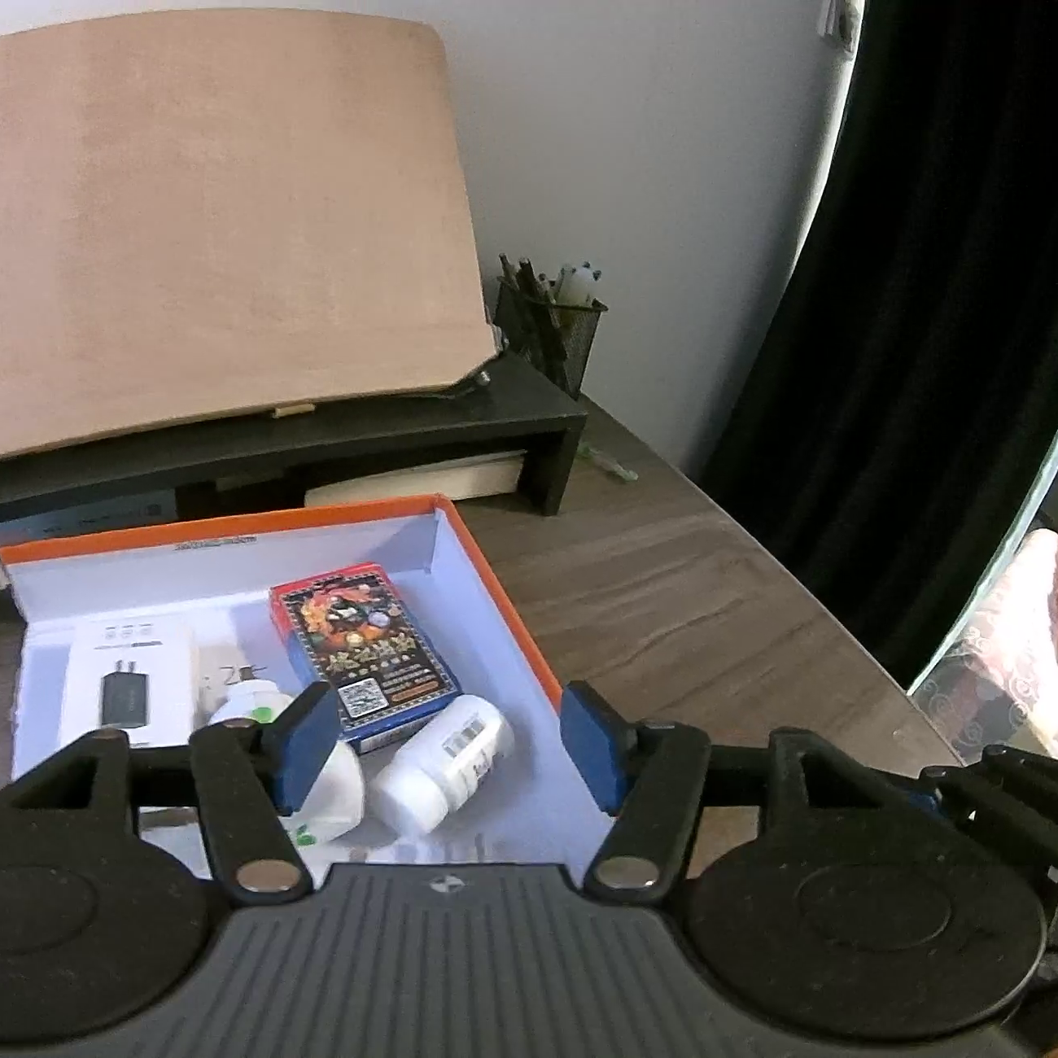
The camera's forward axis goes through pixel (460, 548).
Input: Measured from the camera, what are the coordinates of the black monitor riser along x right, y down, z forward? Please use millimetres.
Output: (-76, -48, 275)
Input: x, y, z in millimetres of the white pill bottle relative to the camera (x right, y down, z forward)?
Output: (-3, 75, 211)
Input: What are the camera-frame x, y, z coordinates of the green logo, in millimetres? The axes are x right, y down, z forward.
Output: (-38, 77, 186)
